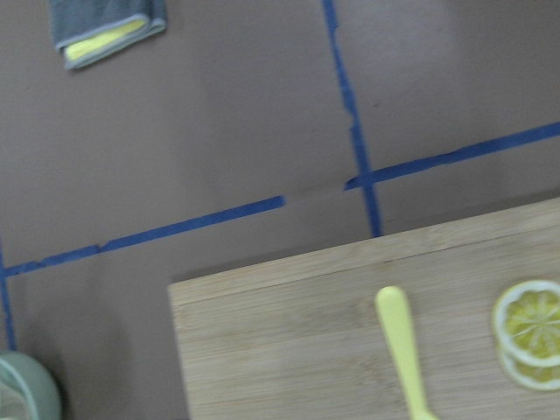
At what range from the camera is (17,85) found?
420 millimetres

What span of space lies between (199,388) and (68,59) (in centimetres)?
33.8

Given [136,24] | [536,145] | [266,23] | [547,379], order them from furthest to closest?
[136,24], [266,23], [536,145], [547,379]

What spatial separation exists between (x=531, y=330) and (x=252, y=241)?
0.22 m

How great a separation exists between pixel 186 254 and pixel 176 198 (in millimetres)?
52

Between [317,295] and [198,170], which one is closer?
[317,295]

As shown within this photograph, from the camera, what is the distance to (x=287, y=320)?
0.33 meters

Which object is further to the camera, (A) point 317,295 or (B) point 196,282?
(B) point 196,282

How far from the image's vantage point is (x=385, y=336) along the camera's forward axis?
30.8cm

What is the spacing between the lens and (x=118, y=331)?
0.38 m

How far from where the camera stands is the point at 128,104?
0.39 m

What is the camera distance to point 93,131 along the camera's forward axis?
0.40 m

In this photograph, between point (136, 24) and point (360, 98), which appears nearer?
point (360, 98)

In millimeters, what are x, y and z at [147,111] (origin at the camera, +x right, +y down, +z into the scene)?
(-127, -92, 384)

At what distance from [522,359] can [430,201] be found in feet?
0.42

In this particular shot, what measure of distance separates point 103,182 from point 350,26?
0.27 m

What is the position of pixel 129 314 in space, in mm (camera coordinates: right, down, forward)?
(-140, 98, 375)

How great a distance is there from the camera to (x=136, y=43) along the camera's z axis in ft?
1.28

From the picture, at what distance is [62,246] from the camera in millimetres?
398

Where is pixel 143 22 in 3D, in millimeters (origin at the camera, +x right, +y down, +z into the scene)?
(-132, -178, 386)

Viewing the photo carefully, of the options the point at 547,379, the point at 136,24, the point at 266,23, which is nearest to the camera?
the point at 547,379

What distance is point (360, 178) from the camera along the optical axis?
33.6 centimetres

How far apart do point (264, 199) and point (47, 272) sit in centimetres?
23.3
